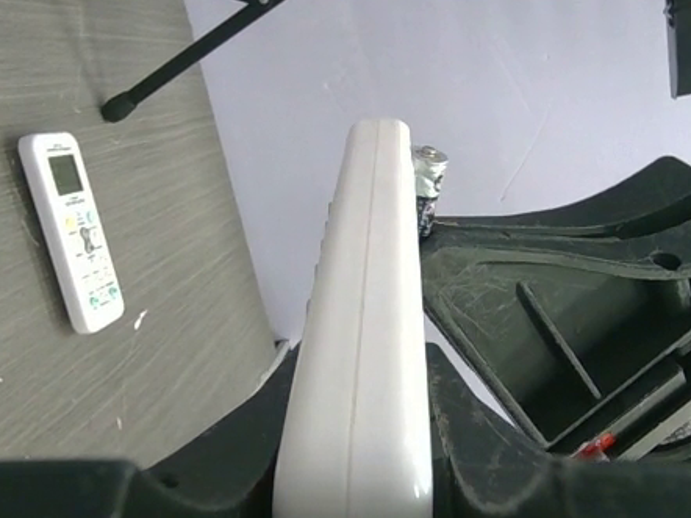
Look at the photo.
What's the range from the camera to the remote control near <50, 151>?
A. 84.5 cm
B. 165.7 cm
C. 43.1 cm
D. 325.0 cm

C

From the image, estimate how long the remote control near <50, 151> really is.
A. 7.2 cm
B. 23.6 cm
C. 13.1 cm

C

